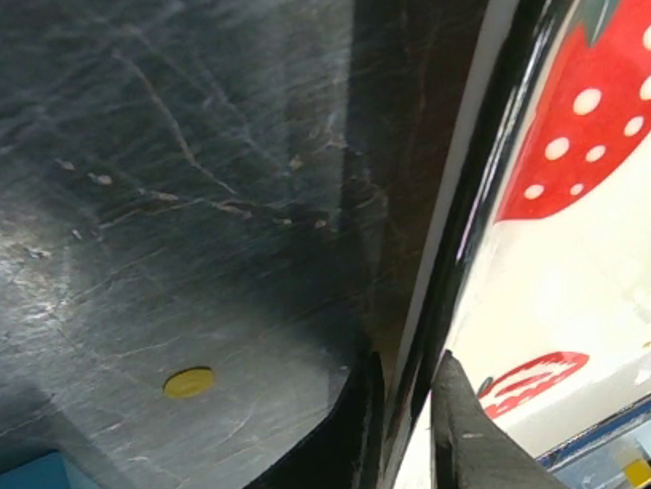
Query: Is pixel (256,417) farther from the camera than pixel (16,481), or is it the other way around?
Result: pixel (256,417)
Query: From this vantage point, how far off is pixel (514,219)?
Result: 12.0 cm
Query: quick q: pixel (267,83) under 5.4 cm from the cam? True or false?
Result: false
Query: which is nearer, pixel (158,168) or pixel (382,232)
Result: pixel (158,168)
